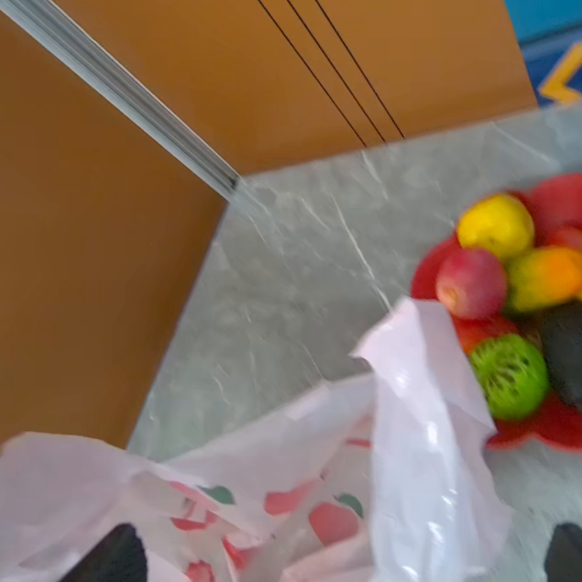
Turning the image 90 degrees counterclockwise, in which half would the lemon land, top or bottom?
top
If you sort the avocado and the apple by negative x ascending, which is at index 0, the avocado or the apple?
the avocado
Would a robot that believes the apple is further right than the avocado in this view be mistaken?
yes
Which way does the lemon travel if it's shoved inward, toward the photo's middle, left or right?
left
If the photo is cropped starting at the upper edge, would the avocado be removed before the lemon?
no
